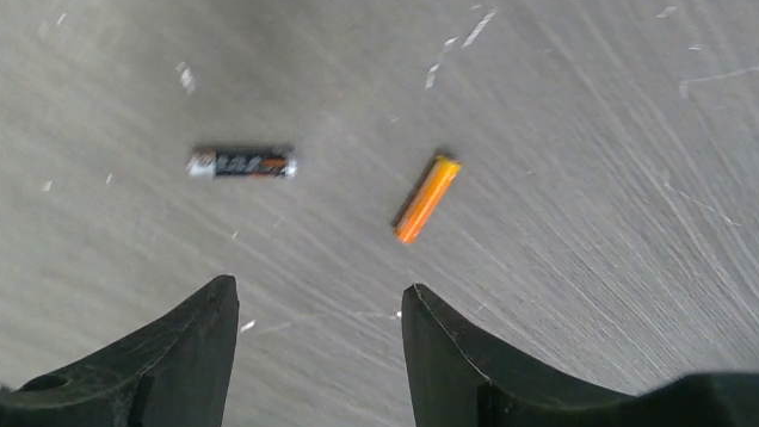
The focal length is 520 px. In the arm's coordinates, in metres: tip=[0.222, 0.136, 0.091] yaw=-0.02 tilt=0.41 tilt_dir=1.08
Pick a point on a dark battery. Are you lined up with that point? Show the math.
Dark battery: at (218, 161)
Spot straight below the gripper: (287, 180)
Error right in the picture ≈ -0.027 m
Error up in the picture ≈ 0.008 m
Picture right, in the arm's axes = (cos(yaw), sin(yaw)) = (cos(-0.02), sin(-0.02)) = (1.000, -0.020)
Picture up, in the arm's axes = (-sin(yaw), cos(yaw)) = (0.020, 1.000)
Move = error right × picture right + error up × picture up = -0.027 × (1.000, -0.020) + 0.008 × (0.020, 1.000) = (-0.027, 0.009) m
New position = tip + move = (0.222, 0.136) + (-0.027, 0.009) = (0.195, 0.145) m
Distance to move = √((-0.027)² + 0.009²) = 0.028 m
Lined up (within 0.02 m)? 0.028 ≥ 0.02, so no
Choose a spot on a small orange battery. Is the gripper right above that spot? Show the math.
Small orange battery: at (443, 171)
Spot straight below the gripper: (287, 180)
Error right in the picture ≈ 0.068 m
Error up in the picture ≈ -0.002 m
Picture right, in the arm's axes = (cos(yaw), sin(yaw)) = (cos(-0.02), sin(-0.02)) = (1.000, -0.020)
Picture up, in the arm's axes = (-sin(yaw), cos(yaw)) = (0.020, 1.000)
Move = error right × picture right + error up × picture up = 0.068 × (1.000, -0.020) + (-0.002) × (0.020, 1.000) = (0.068, -0.003) m
New position = tip + move = (0.222, 0.136) + (0.068, -0.003) = (0.290, 0.133) m
Distance to move = √(0.068² + (-0.003)²) = 0.068 m
Lined up (within 0.02 m)? 0.068 ≥ 0.02, so no
